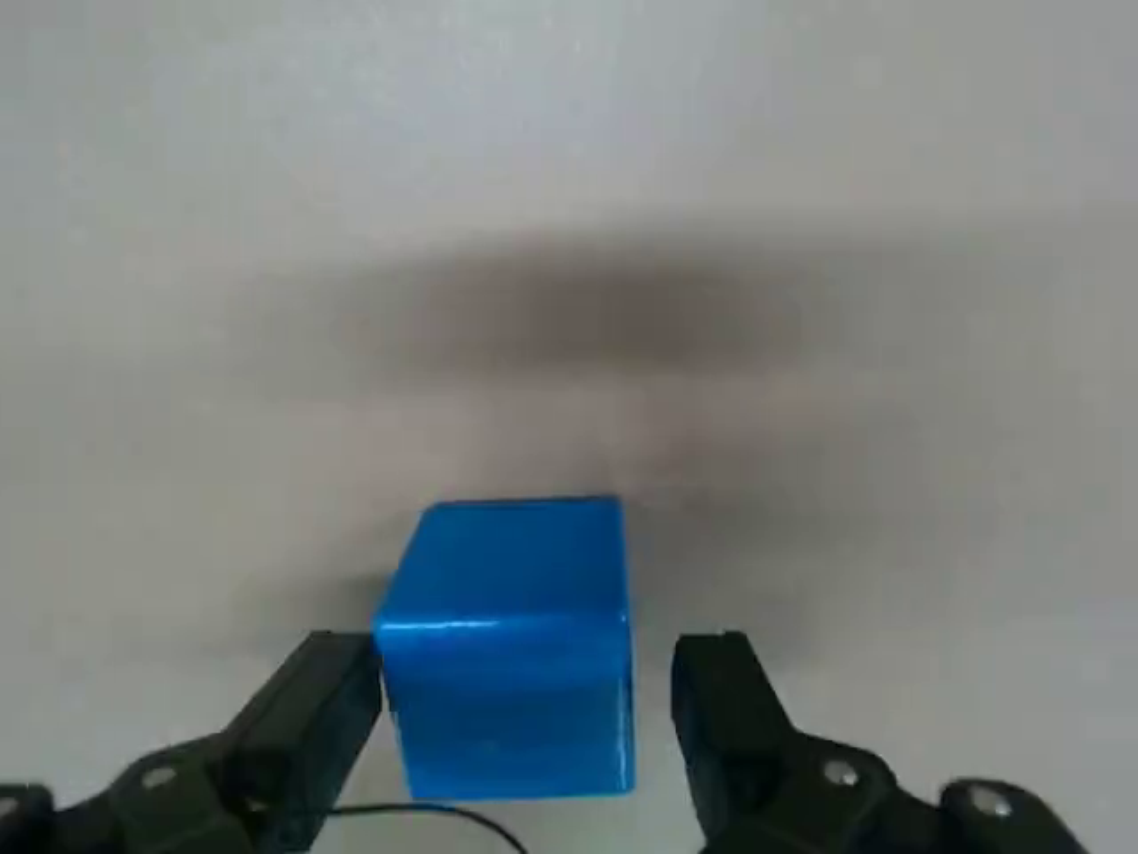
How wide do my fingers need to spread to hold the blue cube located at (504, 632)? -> Somewhere near 4.7 cm.
